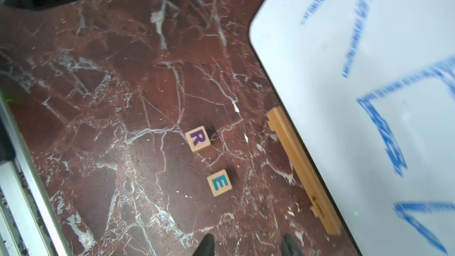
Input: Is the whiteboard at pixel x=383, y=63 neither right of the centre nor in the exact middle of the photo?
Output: no
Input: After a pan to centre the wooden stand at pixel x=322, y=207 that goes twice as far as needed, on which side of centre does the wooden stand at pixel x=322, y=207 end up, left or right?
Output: left
